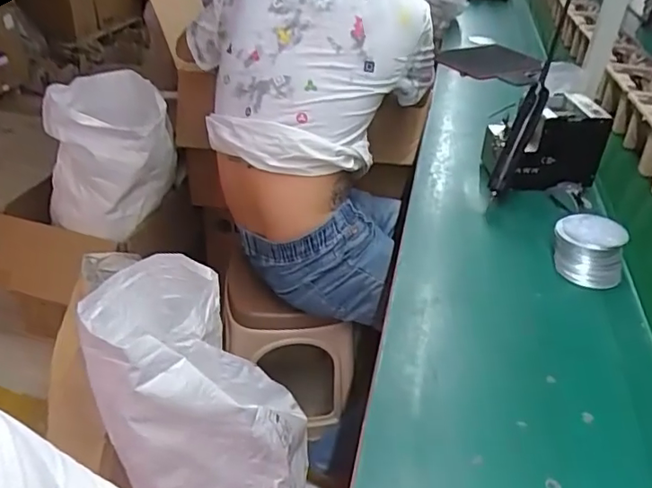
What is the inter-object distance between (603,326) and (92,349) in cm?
68.6

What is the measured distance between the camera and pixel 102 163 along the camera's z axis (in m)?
1.31

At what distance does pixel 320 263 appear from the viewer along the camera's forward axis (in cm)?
105.5

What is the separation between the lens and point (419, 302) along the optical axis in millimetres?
751

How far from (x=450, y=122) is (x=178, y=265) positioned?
729mm

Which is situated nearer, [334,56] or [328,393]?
[334,56]

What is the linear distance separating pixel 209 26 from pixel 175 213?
23.95 inches

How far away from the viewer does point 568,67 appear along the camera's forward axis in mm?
1203

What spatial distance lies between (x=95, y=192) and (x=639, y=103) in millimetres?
1280

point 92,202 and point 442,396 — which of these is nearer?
point 442,396

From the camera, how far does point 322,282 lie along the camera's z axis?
1072mm

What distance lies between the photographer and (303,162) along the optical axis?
3.199 feet

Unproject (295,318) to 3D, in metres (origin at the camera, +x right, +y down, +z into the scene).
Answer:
(-0.065, 0.157, 1.178)

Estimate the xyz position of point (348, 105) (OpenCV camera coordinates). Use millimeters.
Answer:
(39, -248, 996)

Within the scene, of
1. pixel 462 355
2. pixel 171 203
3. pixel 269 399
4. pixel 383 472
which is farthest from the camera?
pixel 171 203

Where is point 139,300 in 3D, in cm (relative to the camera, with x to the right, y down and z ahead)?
(-33.6, 10.3, 100.6)

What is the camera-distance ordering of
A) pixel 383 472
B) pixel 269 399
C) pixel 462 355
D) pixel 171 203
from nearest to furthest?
pixel 383 472 < pixel 462 355 < pixel 269 399 < pixel 171 203

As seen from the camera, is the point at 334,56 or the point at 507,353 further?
the point at 334,56

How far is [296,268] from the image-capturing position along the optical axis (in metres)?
1.08

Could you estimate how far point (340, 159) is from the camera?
3.283ft

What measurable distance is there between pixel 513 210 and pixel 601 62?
496mm

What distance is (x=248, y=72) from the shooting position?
1.01 meters
